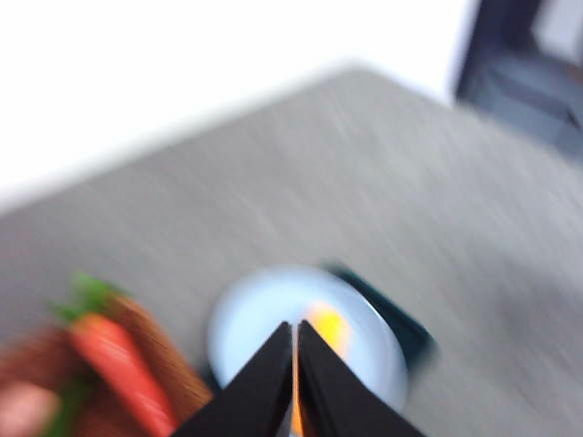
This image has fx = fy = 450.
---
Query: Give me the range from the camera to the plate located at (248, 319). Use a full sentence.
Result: Looking through the camera, the plate located at (248, 319) is about 0.541 m away.
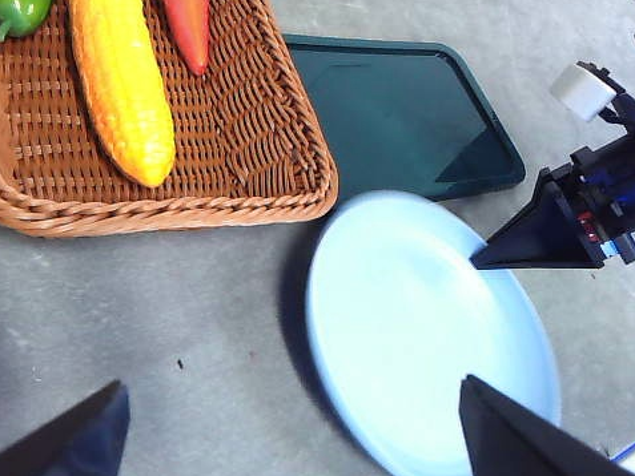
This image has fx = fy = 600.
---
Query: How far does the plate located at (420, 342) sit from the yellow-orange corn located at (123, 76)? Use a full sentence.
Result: From the yellow-orange corn located at (123, 76) to the plate located at (420, 342) it is 0.249 m.
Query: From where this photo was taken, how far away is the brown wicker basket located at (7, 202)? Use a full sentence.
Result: Along the camera's viewing axis, the brown wicker basket located at (7, 202) is 0.251 m out.
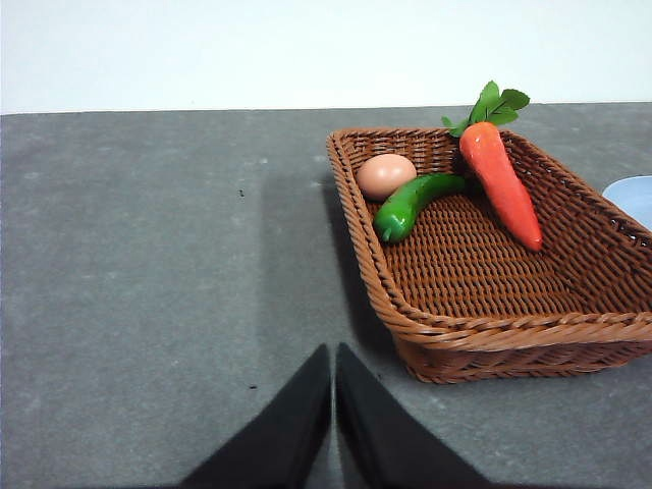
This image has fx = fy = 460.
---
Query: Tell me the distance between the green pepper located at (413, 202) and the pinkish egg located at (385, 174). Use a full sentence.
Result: The straight-line distance between the green pepper located at (413, 202) and the pinkish egg located at (385, 174) is 0.050 m.
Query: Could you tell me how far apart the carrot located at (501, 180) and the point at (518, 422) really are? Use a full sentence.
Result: The actual distance between the carrot located at (501, 180) and the point at (518, 422) is close to 0.218 m.
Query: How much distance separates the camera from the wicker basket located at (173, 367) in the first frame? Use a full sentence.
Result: In camera coordinates, the wicker basket located at (173, 367) in the first frame has a depth of 0.437 m.
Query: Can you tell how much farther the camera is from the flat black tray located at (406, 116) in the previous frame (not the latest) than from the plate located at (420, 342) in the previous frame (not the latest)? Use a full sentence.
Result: Along the optical axis, the flat black tray located at (406, 116) in the previous frame (not the latest) is offset behind the plate located at (420, 342) in the previous frame (not the latest) by 0.122 m.
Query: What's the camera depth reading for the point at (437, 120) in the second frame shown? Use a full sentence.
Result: The depth of the point at (437, 120) in the second frame shown is 0.548 m.
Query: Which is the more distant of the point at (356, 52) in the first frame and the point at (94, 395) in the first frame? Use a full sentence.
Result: Between the point at (356, 52) in the first frame and the point at (94, 395) in the first frame, the more distant from the lens is the point at (356, 52) in the first frame.
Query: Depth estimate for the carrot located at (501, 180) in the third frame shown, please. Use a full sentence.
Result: Along the camera's viewing axis, the carrot located at (501, 180) in the third frame shown is 0.403 m out.
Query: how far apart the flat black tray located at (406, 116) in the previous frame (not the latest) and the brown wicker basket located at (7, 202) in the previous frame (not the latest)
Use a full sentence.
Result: The direct distance between the flat black tray located at (406, 116) in the previous frame (not the latest) and the brown wicker basket located at (7, 202) in the previous frame (not the latest) works out to 0.359 m.
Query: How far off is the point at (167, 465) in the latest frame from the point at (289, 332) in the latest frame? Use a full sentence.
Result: The estimated distance from the point at (167, 465) in the latest frame to the point at (289, 332) in the latest frame is 0.107 m.
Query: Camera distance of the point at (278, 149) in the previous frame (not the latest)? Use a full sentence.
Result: Measured from the camera, the point at (278, 149) in the previous frame (not the latest) is 0.376 m away.
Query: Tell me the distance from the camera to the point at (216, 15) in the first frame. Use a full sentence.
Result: The point at (216, 15) in the first frame sits 0.771 m from the camera.
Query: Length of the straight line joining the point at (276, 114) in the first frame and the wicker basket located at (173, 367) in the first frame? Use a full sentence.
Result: A string stretched from the point at (276, 114) in the first frame to the wicker basket located at (173, 367) in the first frame would measure 0.607 m.
